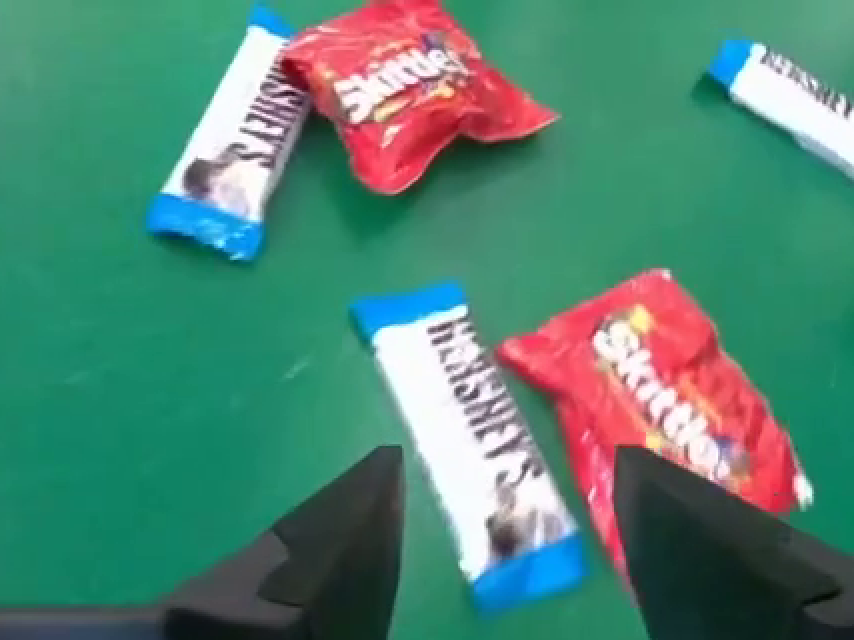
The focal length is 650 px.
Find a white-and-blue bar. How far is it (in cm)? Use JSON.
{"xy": [471, 441], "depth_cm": 18.1}
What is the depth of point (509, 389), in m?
0.193
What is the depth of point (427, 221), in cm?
21.0
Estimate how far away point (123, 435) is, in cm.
16.7
